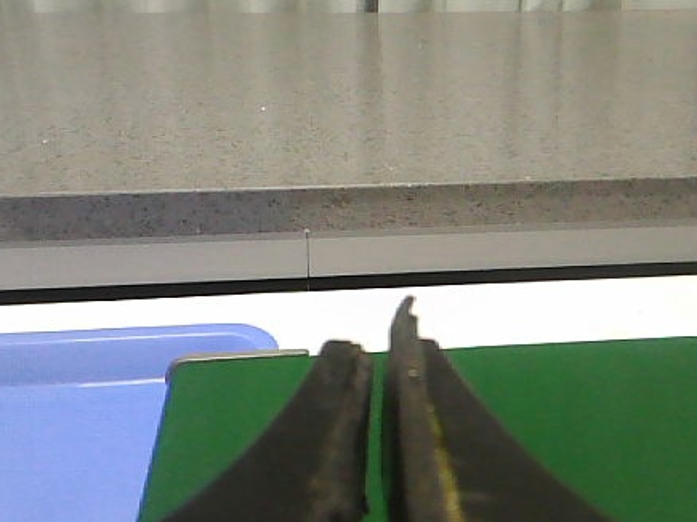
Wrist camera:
**Who's farther from the camera here, the surface at [691, 207] or the surface at [425, 114]?**
the surface at [425, 114]

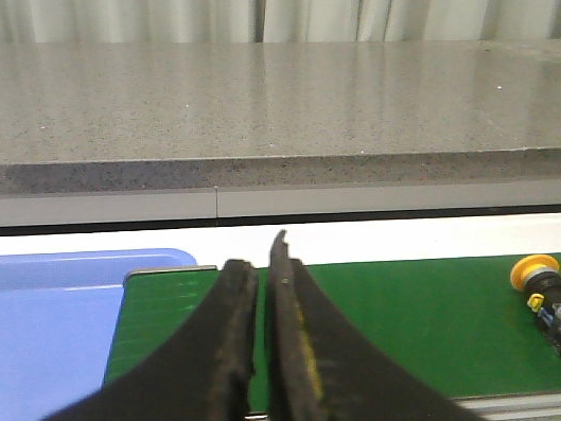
**Who's farther from the camera here, the surface at [242, 406] or the surface at [172, 120]?**
the surface at [172, 120]

